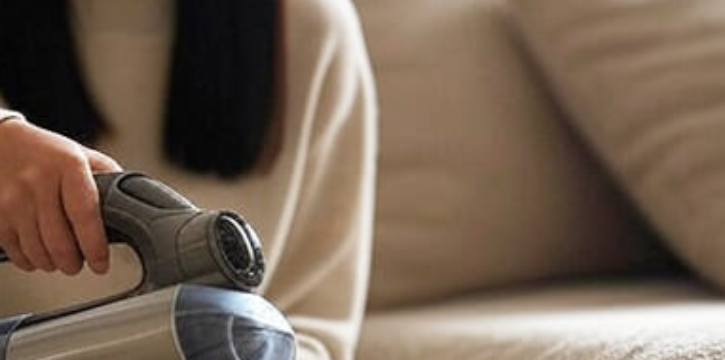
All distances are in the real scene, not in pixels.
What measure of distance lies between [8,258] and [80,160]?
0.27 ft

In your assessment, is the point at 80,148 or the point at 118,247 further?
the point at 118,247

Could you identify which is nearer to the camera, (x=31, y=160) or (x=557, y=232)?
(x=31, y=160)

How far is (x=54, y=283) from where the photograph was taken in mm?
1225

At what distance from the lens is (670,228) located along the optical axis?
1600 mm

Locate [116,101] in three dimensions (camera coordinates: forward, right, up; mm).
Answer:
(1346, -166, 53)

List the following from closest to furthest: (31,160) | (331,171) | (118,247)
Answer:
(31,160) → (118,247) → (331,171)

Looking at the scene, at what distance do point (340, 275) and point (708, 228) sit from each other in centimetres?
33

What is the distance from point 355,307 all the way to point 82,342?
1.95 feet

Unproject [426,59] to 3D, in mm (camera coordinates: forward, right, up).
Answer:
(1616, 51, 98)

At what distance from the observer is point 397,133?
5.26 ft

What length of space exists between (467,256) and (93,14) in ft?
1.30

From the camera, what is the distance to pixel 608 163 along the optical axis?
1631 mm

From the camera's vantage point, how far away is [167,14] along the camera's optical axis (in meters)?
1.37

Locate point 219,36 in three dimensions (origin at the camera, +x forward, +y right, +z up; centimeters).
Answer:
(134, -10, 10)

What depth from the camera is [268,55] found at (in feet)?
4.44

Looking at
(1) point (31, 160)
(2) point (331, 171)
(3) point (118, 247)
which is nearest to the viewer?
(1) point (31, 160)

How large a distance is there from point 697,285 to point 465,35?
278 millimetres

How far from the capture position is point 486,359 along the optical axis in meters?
1.27

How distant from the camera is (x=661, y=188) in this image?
1.60m

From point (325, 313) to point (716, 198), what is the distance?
365mm

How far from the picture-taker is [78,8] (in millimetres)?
1355

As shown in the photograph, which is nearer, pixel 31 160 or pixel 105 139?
pixel 31 160
